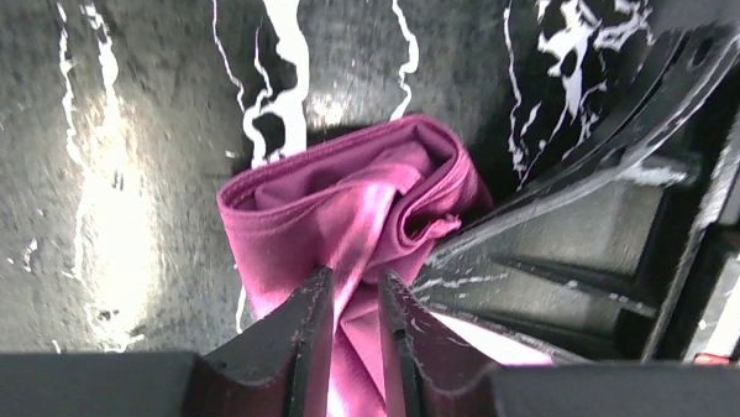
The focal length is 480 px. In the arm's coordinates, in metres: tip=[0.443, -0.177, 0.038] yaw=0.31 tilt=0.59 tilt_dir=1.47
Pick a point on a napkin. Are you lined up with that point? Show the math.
Napkin: pixel (340, 208)
Spot straight below the gripper: (356, 277)
Gap right in the image ≈ -0.006 m
Gap up in the image ≈ 0.024 m
Image right, in the arm's axes = (cos(yaw), sin(yaw)) = (cos(0.31), sin(0.31)) = (0.952, 0.305)
Image up, in the arm's axes = (-sin(yaw), cos(yaw)) = (-0.305, 0.952)
Move = gap right × image right + gap up × image up = -0.006 × (0.952, 0.305) + 0.024 × (-0.305, 0.952) = (-0.013, 0.021) m
New position = tip + move = (0.443, -0.177) + (-0.013, 0.021) = (0.430, -0.156) m
Length of the move = √((-0.013)² + 0.021²) = 0.025 m
Lined up (within 0.02 m)? 0.025 ≥ 0.02, so no
